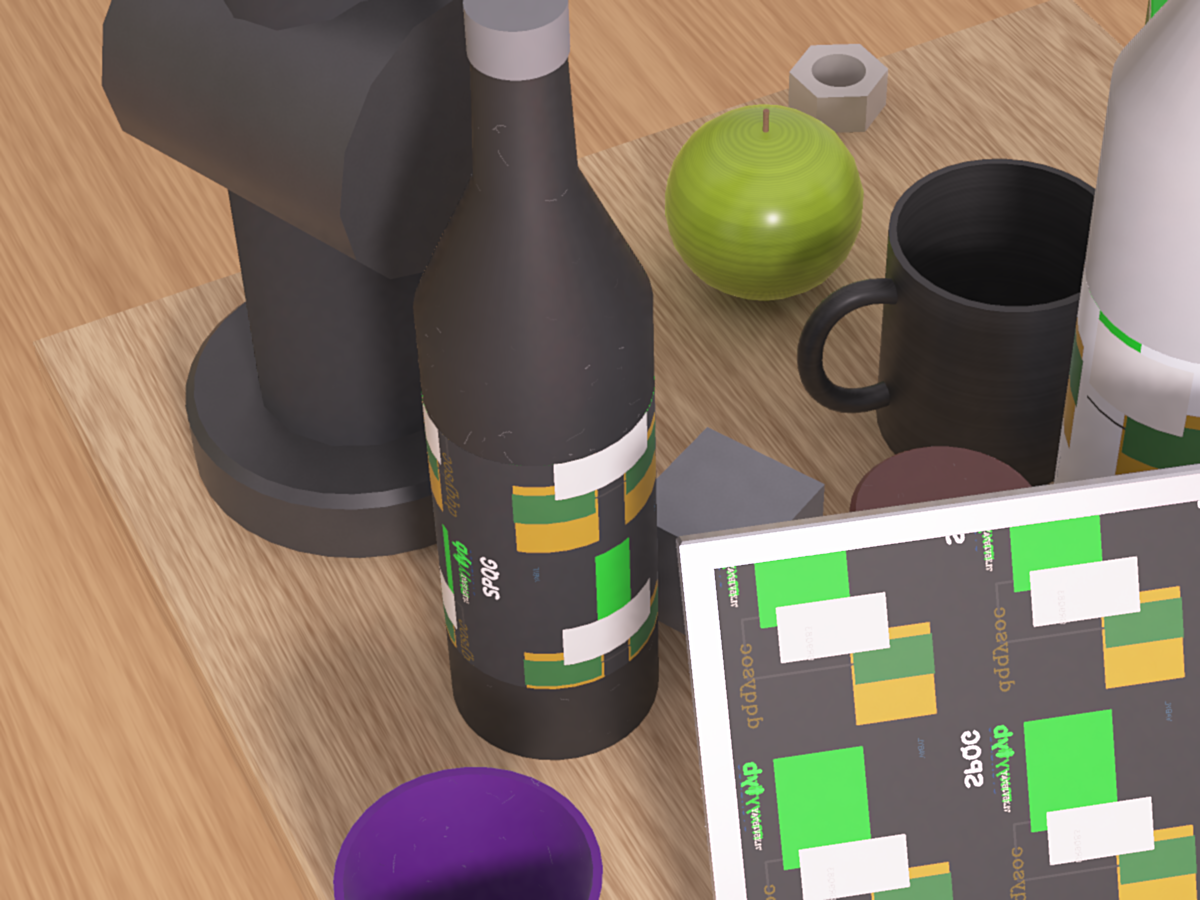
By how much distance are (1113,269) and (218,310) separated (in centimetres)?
41.7

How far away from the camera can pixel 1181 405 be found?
2.830 feet

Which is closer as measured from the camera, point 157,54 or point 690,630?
point 690,630

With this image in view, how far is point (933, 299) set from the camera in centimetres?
96.7

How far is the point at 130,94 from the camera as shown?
36.06 inches

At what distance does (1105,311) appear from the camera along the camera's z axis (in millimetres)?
864

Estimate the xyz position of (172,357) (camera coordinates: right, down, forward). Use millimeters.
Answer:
(-177, -38, 1090)

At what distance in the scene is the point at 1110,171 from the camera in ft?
2.736

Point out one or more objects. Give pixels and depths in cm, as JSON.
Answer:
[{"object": "nut", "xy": [839, 86], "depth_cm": 120.3}, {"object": "mug", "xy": [962, 344], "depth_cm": 97.2}]

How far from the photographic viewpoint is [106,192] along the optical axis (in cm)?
221.6

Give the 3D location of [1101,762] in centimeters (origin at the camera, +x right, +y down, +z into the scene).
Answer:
(15.2, 9.5, 80.0)

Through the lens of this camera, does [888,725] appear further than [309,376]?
No

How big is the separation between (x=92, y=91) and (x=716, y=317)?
4.391 feet

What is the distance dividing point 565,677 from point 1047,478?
9.08 inches

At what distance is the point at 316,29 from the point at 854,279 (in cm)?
32.4

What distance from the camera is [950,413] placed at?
0.999 metres

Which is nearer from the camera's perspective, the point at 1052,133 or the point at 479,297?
the point at 479,297

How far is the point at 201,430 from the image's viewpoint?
1.011m
